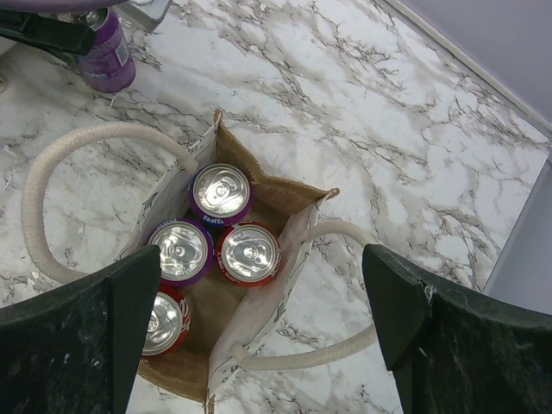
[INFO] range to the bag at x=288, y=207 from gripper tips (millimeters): 243
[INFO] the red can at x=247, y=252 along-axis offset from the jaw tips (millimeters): 92
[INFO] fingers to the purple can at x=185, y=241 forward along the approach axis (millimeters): 96
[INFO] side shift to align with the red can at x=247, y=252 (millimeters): 20 to the left
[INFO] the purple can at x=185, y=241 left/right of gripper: left
